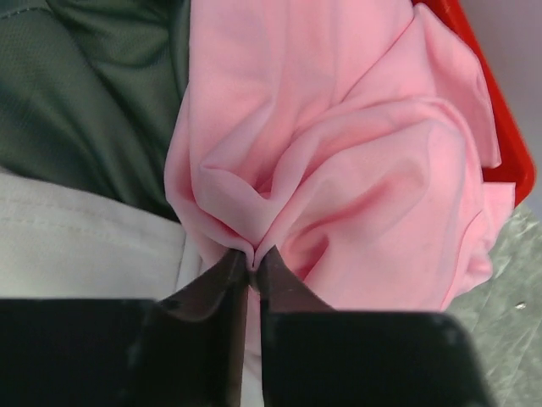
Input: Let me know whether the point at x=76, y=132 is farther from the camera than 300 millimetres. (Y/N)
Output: N
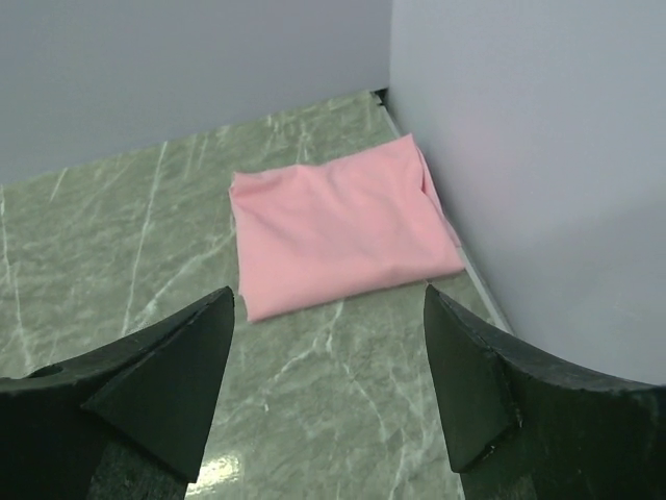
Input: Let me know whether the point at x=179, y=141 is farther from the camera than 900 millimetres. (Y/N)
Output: N
